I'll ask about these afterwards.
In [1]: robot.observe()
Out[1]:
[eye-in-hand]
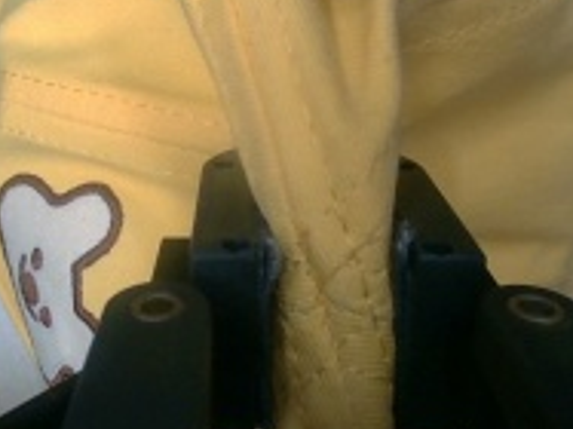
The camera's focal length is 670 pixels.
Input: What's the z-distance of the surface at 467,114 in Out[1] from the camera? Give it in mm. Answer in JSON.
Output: {"answer_mm": 154}
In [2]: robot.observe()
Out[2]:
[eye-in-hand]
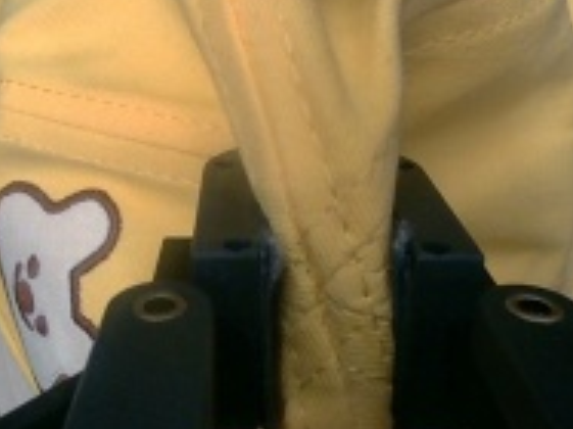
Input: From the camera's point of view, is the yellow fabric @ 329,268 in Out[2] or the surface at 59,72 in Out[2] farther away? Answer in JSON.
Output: {"answer": "surface at 59,72 in Out[2]"}
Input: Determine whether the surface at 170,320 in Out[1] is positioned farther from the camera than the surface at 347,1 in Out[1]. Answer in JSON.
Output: {"answer": false}
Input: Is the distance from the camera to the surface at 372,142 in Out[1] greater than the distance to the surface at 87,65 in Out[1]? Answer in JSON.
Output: {"answer": false}
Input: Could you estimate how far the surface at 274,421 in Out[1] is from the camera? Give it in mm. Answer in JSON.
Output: {"answer_mm": 90}
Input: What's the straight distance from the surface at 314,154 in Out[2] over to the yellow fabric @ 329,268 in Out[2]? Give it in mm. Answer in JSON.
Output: {"answer_mm": 15}
